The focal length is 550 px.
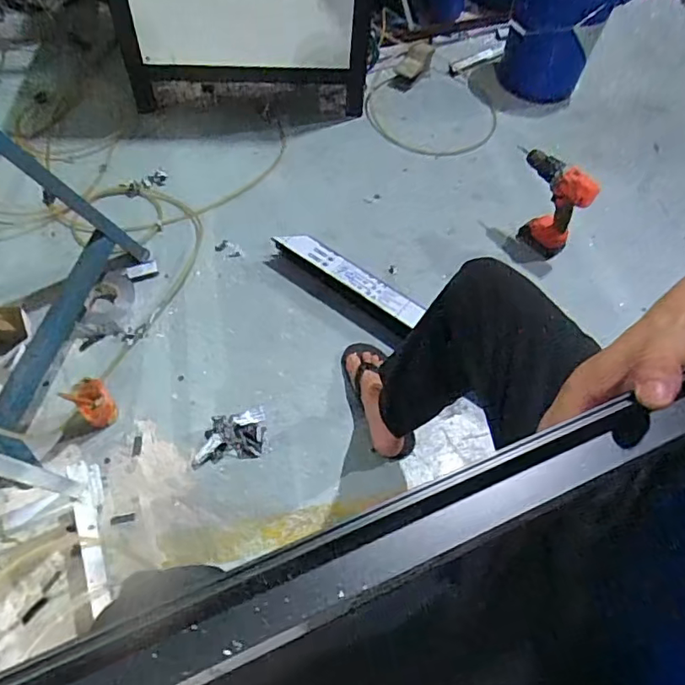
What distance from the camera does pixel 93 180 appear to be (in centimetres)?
145.2

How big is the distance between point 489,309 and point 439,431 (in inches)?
17.97

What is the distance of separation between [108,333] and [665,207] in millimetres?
1517

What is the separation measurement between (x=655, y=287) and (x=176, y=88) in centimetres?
142.5

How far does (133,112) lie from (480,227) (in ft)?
3.608

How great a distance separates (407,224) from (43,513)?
107.6 cm

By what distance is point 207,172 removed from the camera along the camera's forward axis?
1.604 metres

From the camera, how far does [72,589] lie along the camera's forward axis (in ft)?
3.124

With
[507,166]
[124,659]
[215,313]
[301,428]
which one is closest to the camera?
[124,659]

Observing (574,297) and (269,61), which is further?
(269,61)

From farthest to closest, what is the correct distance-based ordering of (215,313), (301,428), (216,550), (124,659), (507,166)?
(507,166)
(215,313)
(301,428)
(216,550)
(124,659)

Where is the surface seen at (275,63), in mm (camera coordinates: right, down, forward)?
(-193, -803, 1572)

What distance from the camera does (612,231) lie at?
1.479 m

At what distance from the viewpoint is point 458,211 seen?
60.21 inches

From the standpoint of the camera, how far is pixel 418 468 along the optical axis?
1.111 metres

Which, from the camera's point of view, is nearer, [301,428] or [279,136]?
[301,428]

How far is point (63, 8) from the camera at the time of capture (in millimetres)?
1871

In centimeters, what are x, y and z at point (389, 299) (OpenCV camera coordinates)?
(10.8, -9.9, 126.4)

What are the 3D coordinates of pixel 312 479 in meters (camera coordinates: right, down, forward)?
(-0.059, 0.272, 1.084)

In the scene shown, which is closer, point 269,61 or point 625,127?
point 269,61

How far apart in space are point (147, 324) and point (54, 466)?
0.360 m

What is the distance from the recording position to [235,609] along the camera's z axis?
25.4 centimetres

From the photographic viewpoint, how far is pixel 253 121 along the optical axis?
1.692 metres
